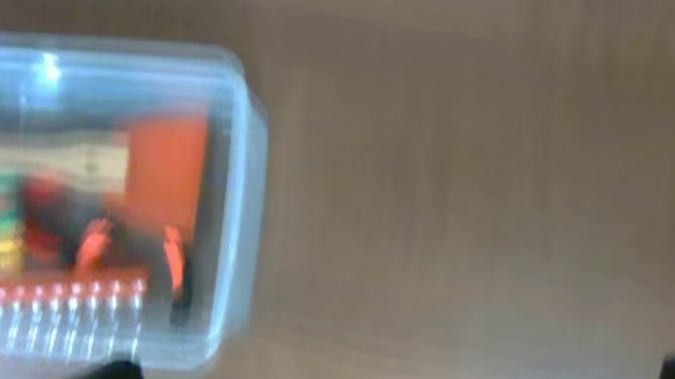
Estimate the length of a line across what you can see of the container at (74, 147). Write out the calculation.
Physical size ~ 26.2 cm
Edge pixels: (55, 359), (74, 38)
Size in the image = sqrt((74 - 55)**2 + (359 - 38)**2) = 322 px
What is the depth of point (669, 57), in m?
0.42
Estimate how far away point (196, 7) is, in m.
0.44
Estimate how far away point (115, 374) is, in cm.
8.6
